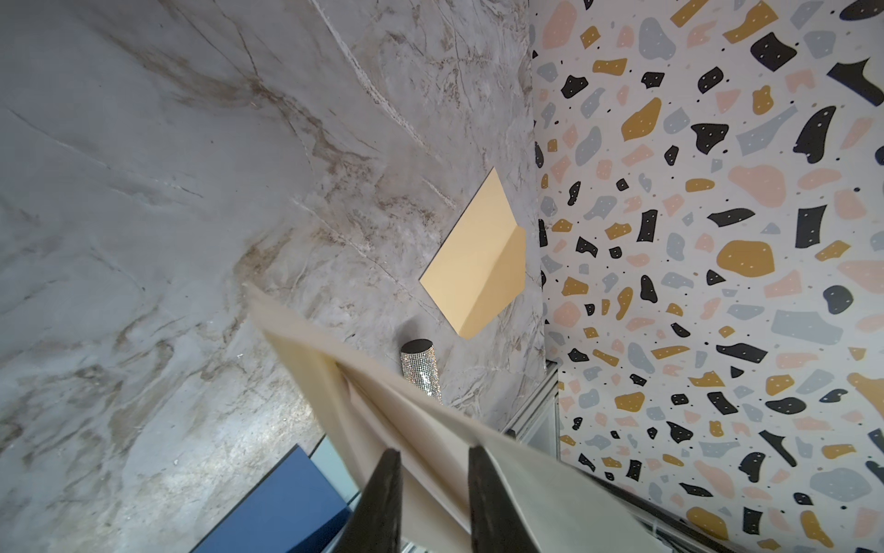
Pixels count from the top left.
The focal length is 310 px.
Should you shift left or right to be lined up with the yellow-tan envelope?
right
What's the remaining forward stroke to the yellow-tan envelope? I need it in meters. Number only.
0.359
